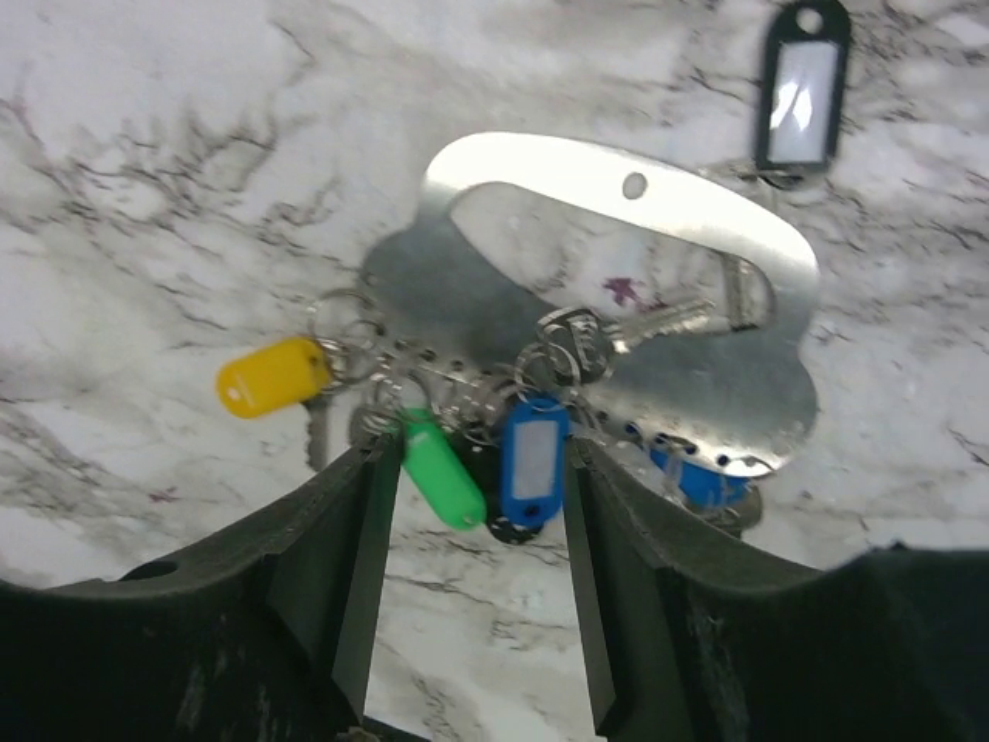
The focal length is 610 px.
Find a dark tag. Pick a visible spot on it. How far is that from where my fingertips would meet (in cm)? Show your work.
Where the fingertips would meet: at (475, 455), depth ≈ 14.9 cm
Dark tag: at (804, 78), depth ≈ 16.3 cm
Forward = object depth - fingertip depth = 16.3 - 14.9 = 1.4 cm
Right of the fingertips ≈ 8.9 cm
Down from the fingertips ≈ -10.0 cm
Distance = sqrt(forward^2 + right^2 + down^2) = sqrt(1.4^2 + 8.9^2 + (-10.0)^2) = 13.5 cm
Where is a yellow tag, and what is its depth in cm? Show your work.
Position in the image: (274, 377)
Edge pixels: (219, 400), (324, 358)
Size in the image = sqrt((324 - 219)^2 + (400 - 358)^2) = 113 px
Actual size ≈ 4.2 cm
Distance from the camera = focal length * actual size / size in the image = 610 * 4.2 / 113 = 22.7 cm
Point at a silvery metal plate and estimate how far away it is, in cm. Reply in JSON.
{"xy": [727, 371], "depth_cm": 19.1}
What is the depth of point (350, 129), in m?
0.19
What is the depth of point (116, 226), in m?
0.21
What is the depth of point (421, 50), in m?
0.18
